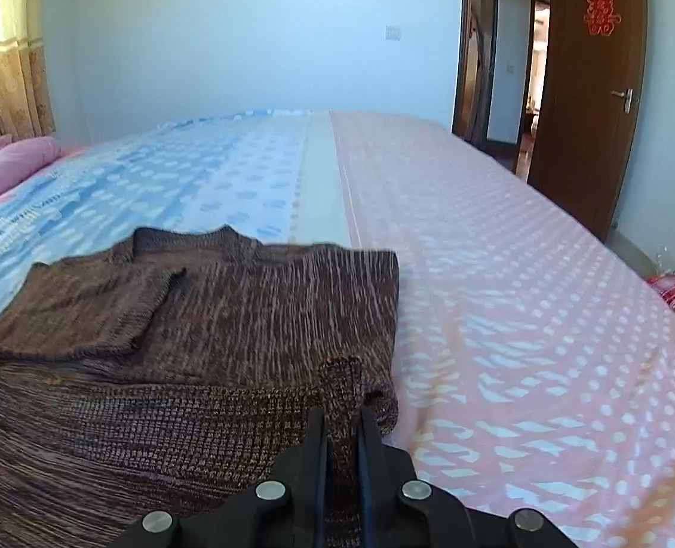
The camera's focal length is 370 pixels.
- Given 50 centimeters, is the spot at (569, 335) nearer the camera than that? Yes or no?
= Yes.
- Which has more distance from the camera: the spot at (489, 92) or the spot at (52, 366)?
= spot at (489, 92)
- Where along the depth axis is the spot at (592, 190), counting from the camera (centimetres)?
= 190.4
- Could you figure out which of the spot at (25, 340) and the spot at (436, 153) is farther away?
= spot at (436, 153)
- In this picture, how far from the camera is the spot at (248, 156) (centimetres)?
= 71.5
- what's the real distance the spot at (25, 340) to the spot at (489, 92)
Give it in centimetres.
= 436.2
- what is distance between the spot at (569, 335) and the spot at (592, 190)
Give it in centimetres.
= 226.5
